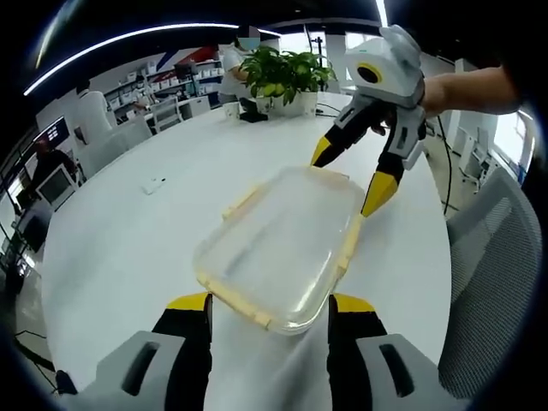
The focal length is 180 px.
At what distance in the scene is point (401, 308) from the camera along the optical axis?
142 mm

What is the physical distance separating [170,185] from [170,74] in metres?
5.452

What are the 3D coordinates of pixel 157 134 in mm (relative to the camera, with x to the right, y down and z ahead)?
(-600, -408, 759)

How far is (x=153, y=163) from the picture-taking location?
46.0 centimetres

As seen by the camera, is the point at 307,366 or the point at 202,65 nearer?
the point at 307,366

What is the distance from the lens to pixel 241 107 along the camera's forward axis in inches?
32.84

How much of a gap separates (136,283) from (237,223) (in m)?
0.180

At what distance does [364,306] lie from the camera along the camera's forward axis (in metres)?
0.083

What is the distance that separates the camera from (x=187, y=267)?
20.5cm

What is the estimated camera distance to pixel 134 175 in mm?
424

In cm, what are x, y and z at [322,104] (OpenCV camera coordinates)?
(29.4, -61.8, 88.6)

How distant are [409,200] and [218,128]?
0.668m

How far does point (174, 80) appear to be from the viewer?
11.387 feet

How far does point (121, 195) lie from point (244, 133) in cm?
42.2

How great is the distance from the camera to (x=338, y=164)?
1.186ft

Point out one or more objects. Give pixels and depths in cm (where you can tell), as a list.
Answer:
- round white table (128,247): 22.9 cm
- potted plant (278,77): 53.4 cm
- grey mesh chair (492,282)
- yellow side latch (241,203): 17.4 cm
- clear plastic food container (282,244)

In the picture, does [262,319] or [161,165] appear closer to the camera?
[262,319]

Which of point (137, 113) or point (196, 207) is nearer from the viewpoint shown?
point (196, 207)
